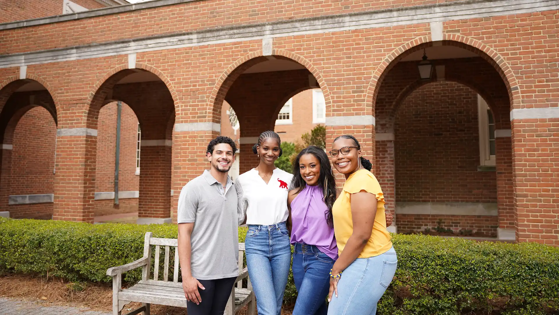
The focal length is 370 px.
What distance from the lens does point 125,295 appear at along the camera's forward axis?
4215mm

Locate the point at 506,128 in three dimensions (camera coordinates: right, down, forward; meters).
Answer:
(5.69, -0.73, 9.29)

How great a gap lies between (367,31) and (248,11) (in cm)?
268

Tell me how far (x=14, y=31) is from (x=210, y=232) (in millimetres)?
10654

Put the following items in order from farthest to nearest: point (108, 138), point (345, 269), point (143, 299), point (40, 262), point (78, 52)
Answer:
point (108, 138) → point (78, 52) → point (40, 262) → point (143, 299) → point (345, 269)

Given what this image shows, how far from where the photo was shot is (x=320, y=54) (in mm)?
7641

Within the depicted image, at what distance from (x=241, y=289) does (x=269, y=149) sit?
6.92 feet

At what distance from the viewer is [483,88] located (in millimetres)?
9484

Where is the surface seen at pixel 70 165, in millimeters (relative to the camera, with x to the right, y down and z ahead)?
(-5090, 202, 9031)

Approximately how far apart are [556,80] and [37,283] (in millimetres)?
9405

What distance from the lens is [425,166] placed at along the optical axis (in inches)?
424

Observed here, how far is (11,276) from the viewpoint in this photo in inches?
252

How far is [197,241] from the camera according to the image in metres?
2.74

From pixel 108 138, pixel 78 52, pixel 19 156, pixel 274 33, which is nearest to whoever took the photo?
pixel 274 33

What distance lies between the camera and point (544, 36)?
6629 millimetres

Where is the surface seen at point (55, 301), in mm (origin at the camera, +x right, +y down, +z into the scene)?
(-3296, 2110, 5445)

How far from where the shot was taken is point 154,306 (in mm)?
5133

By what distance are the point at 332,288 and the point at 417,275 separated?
2390 mm

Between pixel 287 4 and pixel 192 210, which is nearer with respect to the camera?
pixel 192 210

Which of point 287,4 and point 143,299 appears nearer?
point 143,299

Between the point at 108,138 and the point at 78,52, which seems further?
the point at 108,138

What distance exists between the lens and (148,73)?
426 inches

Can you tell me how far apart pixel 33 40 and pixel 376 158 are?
32.0ft
